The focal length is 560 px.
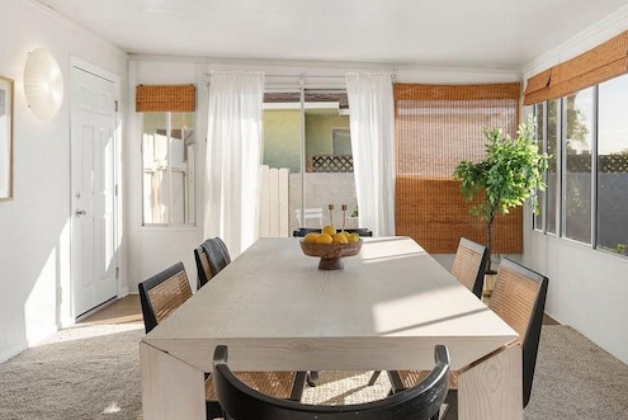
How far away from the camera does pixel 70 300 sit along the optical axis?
465cm

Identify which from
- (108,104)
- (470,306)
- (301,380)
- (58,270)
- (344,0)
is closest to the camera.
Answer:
(470,306)

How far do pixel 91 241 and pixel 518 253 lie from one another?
4.27 metres

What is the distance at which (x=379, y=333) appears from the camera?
1526mm

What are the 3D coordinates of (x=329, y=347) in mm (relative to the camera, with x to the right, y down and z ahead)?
(41, 364, 1498)

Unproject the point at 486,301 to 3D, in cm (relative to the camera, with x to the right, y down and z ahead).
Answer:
(164, 87, 529)

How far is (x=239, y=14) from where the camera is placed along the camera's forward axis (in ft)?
13.5

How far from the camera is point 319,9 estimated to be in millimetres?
3970

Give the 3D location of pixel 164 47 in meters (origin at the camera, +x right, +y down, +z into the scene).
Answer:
(-1.45, -1.57, 5.35)

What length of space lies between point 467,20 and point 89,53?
3209mm

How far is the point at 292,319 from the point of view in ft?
5.49

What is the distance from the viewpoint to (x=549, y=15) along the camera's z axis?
13.2ft

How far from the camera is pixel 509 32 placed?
4.51 metres

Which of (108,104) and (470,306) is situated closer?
(470,306)

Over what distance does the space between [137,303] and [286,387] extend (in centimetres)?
368

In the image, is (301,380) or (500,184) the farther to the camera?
(500,184)

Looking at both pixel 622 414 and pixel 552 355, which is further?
pixel 552 355

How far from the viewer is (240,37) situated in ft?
15.9

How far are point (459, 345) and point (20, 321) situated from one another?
3431 mm

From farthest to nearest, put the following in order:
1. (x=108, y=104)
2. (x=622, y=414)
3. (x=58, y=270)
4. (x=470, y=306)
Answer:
1. (x=108, y=104)
2. (x=58, y=270)
3. (x=622, y=414)
4. (x=470, y=306)

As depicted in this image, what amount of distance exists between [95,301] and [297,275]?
344 centimetres

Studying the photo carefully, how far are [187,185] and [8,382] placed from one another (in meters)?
2.86

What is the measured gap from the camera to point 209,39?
4.95 m
